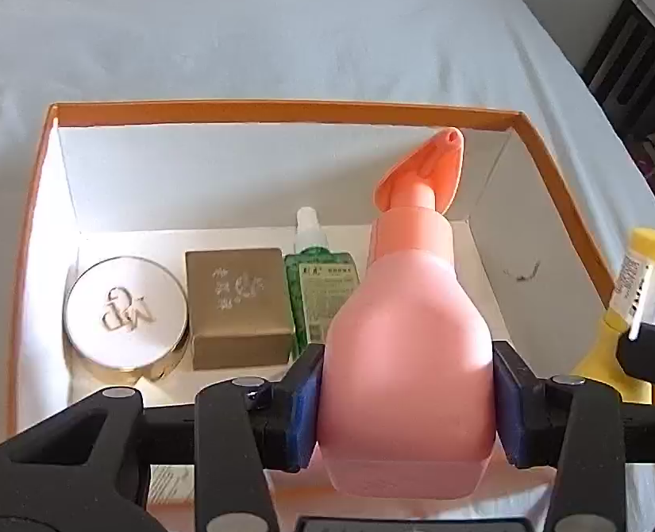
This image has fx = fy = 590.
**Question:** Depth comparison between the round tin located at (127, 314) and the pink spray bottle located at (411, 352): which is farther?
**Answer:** the round tin

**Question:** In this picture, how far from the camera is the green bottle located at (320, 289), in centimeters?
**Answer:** 34.9 centimeters

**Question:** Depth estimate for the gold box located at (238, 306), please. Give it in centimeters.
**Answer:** 32.0 centimeters

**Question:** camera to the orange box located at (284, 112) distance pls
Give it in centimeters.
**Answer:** 32.4 centimeters

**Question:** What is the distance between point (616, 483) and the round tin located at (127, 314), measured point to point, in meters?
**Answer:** 0.294 meters

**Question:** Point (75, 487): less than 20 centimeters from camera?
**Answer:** yes

